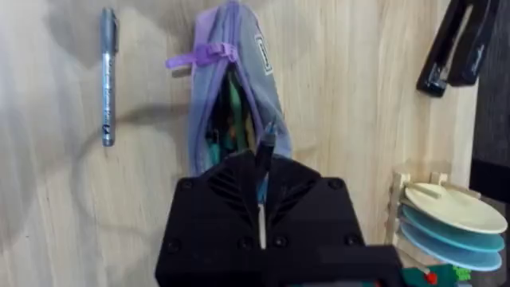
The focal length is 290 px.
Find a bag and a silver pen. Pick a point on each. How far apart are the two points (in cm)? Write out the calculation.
Bag: at (227, 58), depth ≈ 24.8 cm
Silver pen: at (108, 20), depth ≈ 29.7 cm
Gap in the image plane ≈ 13.7 cm
Depth gap = 29.7 - 24.8 = 4.9 cm
Distance = √(gap in the image plane² + depth gap²) = √(13.7² + 4.9²) = 14.5 cm
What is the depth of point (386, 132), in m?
0.416
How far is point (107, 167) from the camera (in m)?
0.328
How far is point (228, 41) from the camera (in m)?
0.251
